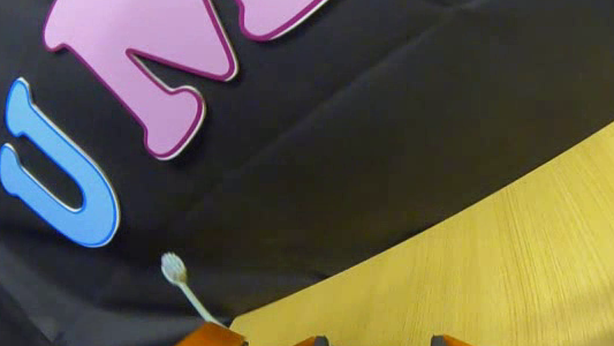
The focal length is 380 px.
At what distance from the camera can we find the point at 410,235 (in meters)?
0.486

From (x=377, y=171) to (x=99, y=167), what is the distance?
41.9 cm

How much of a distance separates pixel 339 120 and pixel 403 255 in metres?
0.219

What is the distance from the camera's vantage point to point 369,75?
0.354 m

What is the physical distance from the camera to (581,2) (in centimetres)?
24.7

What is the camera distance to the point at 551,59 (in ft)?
0.958

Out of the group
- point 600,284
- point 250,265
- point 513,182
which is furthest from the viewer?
point 250,265

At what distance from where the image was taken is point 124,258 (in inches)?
25.67

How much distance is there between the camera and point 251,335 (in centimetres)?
65.4

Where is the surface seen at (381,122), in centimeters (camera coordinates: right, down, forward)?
(7.9, -6.1, 38.3)

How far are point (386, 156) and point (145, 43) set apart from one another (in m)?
0.321

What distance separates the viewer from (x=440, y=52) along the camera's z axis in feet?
1.056

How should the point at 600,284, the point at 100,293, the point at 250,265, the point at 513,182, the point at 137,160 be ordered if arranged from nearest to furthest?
the point at 600,284
the point at 513,182
the point at 137,160
the point at 250,265
the point at 100,293

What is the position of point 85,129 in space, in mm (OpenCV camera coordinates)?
(-333, -71, 476)

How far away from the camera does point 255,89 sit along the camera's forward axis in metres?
0.389

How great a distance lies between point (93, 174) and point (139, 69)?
0.235 meters

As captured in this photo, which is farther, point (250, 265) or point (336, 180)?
point (250, 265)

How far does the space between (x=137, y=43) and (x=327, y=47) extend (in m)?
0.229

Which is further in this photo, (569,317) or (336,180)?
(336,180)

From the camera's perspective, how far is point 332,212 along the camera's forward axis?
484 millimetres

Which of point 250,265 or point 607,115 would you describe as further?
point 250,265

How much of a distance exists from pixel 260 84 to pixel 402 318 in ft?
1.055

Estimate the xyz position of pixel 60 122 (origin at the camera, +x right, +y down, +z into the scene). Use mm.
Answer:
(-392, -86, 482)
